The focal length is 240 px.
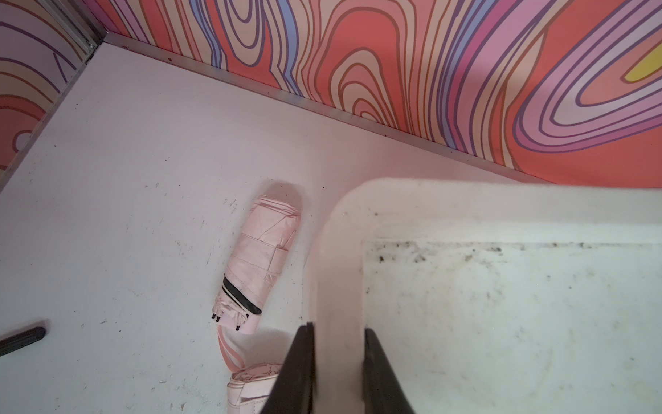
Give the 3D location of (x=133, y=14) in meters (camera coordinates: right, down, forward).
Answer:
(-0.304, -0.277, 0.375)

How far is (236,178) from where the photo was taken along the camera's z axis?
1.188 feet

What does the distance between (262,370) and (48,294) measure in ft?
0.891

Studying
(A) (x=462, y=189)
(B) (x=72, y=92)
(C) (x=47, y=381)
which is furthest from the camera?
(B) (x=72, y=92)

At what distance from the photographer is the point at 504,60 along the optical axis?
0.294m

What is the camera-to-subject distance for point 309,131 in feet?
1.302

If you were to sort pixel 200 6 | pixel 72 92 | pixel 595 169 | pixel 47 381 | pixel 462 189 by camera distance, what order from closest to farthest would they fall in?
1. pixel 462 189
2. pixel 47 381
3. pixel 200 6
4. pixel 72 92
5. pixel 595 169

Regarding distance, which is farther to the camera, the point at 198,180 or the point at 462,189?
the point at 198,180

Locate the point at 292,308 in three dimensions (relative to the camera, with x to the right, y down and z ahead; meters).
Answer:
(-0.051, 0.127, 0.328)

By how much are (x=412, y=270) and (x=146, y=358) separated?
0.345 meters

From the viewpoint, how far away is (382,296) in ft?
0.350

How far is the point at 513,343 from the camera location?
0.106 meters

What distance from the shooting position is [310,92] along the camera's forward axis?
41.7cm

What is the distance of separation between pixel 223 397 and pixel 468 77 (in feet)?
1.605

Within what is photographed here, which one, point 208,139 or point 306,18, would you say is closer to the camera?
point 306,18

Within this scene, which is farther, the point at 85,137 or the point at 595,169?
the point at 595,169

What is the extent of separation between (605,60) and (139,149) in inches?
23.43

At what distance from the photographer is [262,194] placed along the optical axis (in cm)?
36.1

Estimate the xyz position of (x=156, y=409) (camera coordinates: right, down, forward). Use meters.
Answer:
(-0.199, 0.217, 0.283)

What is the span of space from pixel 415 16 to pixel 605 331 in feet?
1.014

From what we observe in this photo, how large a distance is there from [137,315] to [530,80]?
56.5 centimetres

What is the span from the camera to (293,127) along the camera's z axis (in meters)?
0.395

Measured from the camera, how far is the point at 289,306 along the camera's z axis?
328 millimetres
